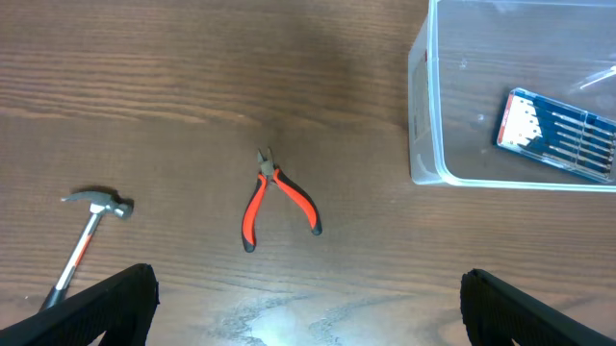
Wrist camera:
Tell me how far into the scene the surface at (382, 93) sits, measured from the camera.
A. 157.0 cm
B. 36.4 cm
C. 75.6 cm
B.
Tell me how far into the scene the surface at (379, 210) sits, measured from the camera.
A. 51.7 cm
B. 34.2 cm
B.
Tell me how far into the scene the surface at (565, 68) sits, measured from the camera.
A. 73.9 cm
B. 37.6 cm
B.
Tell me how far into the scene the surface at (79, 38) sits, measured from the camera.
A. 19.2 cm
B. 36.1 cm
B.
Tell me how far into the scene the surface at (174, 185) sits, measured from the camera.
A. 33.8 cm
B. 16.4 cm
A.
Tell me how far into the scene the surface at (197, 150) sits, measured from the camera.
A. 34.5 cm
B. 10.7 cm
C. 6.0 cm
D. 19.2 cm
A.
